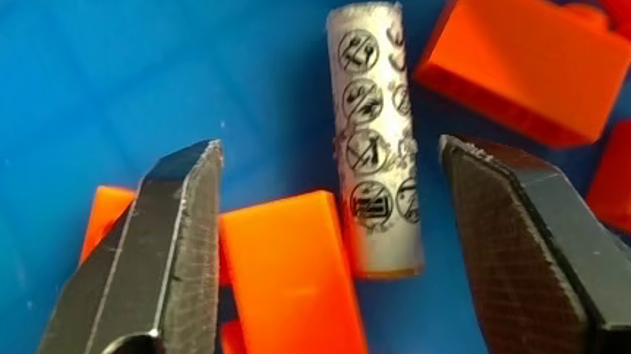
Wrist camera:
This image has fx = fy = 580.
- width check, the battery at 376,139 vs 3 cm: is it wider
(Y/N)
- N.
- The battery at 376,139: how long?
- About 4.9 cm.
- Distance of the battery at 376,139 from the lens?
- About 10.3 cm.
